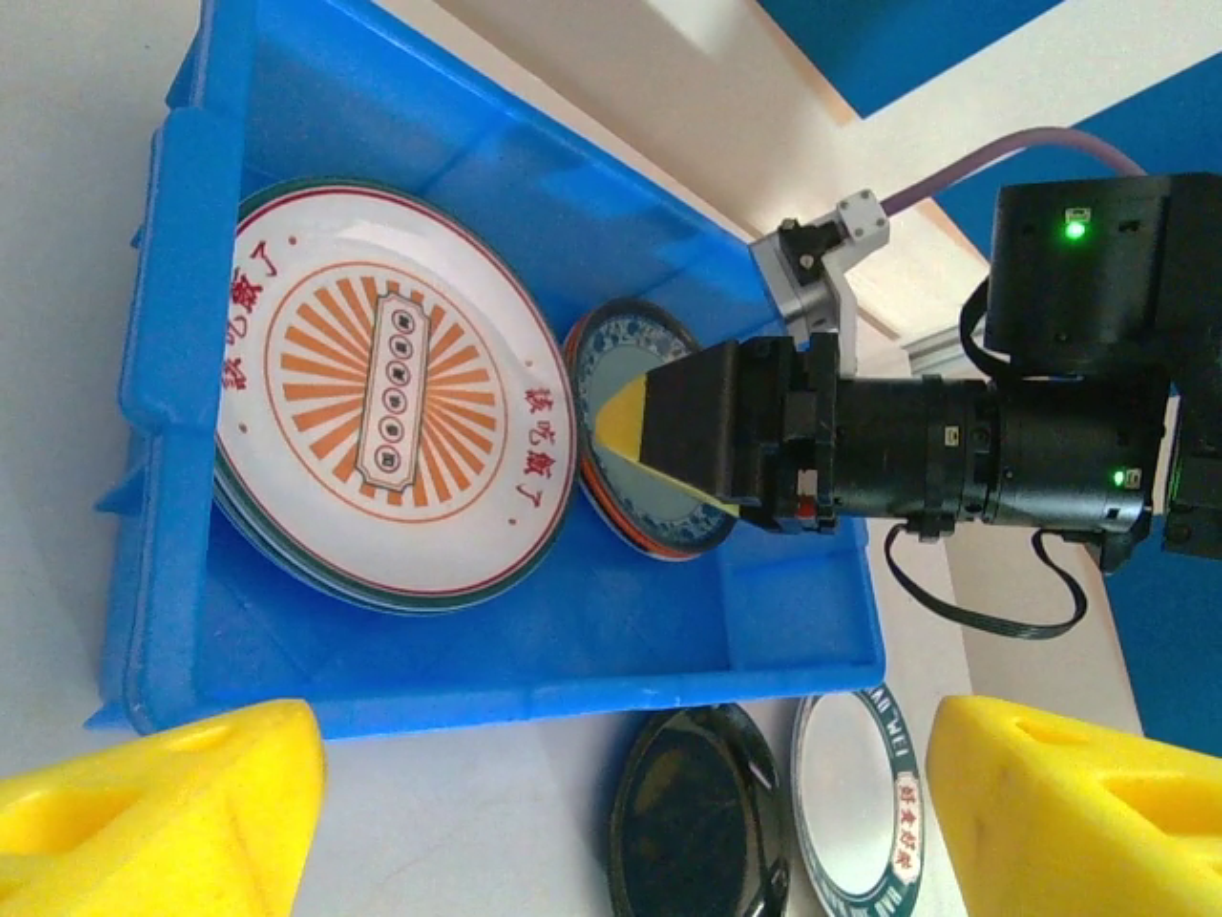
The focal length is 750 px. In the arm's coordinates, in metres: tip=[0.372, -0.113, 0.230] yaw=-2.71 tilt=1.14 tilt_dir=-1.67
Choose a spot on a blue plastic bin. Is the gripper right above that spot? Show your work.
Blue plastic bin: at (291, 86)
Where the gripper would land: (111, 785)
Error right in the picture: about -0.018 m (measured parallel to the ground, though from here the point appears right of the landing spot)
Error up in the picture: about 0.232 m
Picture right, in the arm's axes = (cos(yaw), sin(yaw)) = (cos(-2.71), sin(-2.71)) = (-0.908, -0.418)
Picture up, in the arm's axes = (-sin(yaw), cos(yaw)) = (0.418, -0.908)
Move = error right * picture right + error up * picture up = -0.018 * (-0.908, -0.418) + 0.232 * (0.418, -0.908) = (0.113, -0.203) m
New position = tip + move = (0.372, -0.113) + (0.113, -0.203) = (0.485, -0.316) m
Length of the move = sqrt(0.113^2 + (-0.203)^2) = 0.232 m
Lined up (within 0.02 m)? 0.232 >= 0.02, so no
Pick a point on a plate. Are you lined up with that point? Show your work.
Plate: at (396, 434)
Where the gripper would land: (111, 785)
Error right in the picture: about 0.063 m
Error up in the picture: about 0.132 m
Picture right, in the arm's axes = (cos(yaw), sin(yaw)) = (cos(-2.71), sin(-2.71)) = (-0.908, -0.418)
Picture up, in the arm's axes = (-sin(yaw), cos(yaw)) = (0.418, -0.908)
Move = error right * picture right + error up * picture up = 0.063 * (-0.908, -0.418) + 0.132 * (0.418, -0.908) = (-0.002, -0.146) m
New position = tip + move = (0.372, -0.113) + (-0.002, -0.146) = (0.370, -0.259) m
Length of the move = sqrt((-0.002)^2 + (-0.146)^2) = 0.146 m
Lined up (within 0.02 m)? 0.146 >= 0.02, so no
